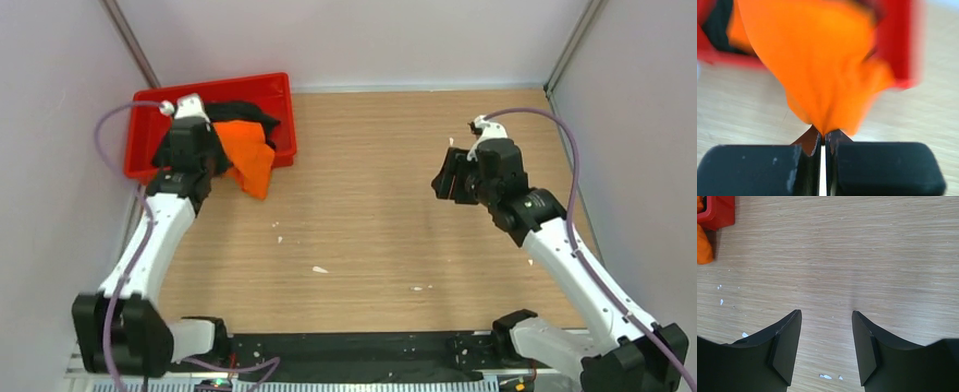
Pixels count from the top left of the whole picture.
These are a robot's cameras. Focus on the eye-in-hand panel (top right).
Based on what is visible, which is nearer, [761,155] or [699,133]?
[761,155]

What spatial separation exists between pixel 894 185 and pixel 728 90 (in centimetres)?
34.1

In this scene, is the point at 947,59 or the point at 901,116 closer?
the point at 901,116

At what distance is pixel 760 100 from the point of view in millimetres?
309

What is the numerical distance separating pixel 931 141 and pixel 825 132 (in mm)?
345

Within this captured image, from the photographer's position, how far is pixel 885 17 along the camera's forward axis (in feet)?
1.166

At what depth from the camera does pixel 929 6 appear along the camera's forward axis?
382mm

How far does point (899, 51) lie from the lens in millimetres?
311

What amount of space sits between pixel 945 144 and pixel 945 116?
63 millimetres

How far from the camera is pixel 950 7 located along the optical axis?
0.390 meters

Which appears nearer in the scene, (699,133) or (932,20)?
(699,133)

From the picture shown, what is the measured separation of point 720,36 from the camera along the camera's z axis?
275mm

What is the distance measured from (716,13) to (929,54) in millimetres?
441

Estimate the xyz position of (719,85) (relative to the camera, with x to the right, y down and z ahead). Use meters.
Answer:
(-0.206, -0.025, 0.301)

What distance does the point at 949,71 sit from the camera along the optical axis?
0.373 m

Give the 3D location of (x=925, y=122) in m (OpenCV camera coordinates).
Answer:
(0.216, 0.053, 0.352)

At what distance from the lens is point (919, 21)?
1.229 feet
